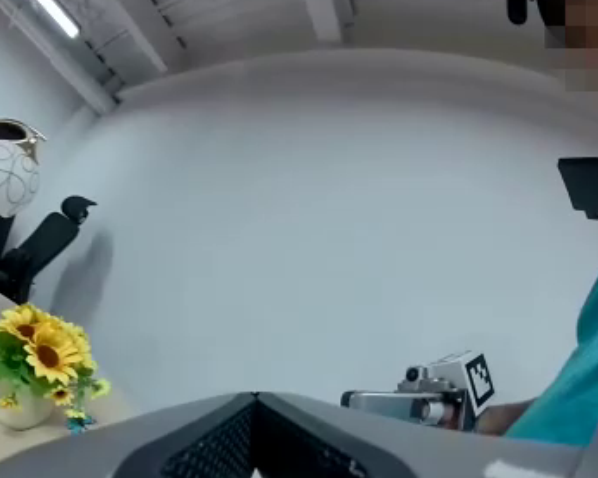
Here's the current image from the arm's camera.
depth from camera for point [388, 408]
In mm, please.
259 mm.
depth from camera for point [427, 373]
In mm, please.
309 mm.
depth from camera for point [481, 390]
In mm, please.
268 mm.
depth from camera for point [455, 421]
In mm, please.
251 mm.
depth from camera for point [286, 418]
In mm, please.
71 mm.
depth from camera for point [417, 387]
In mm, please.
302 mm.
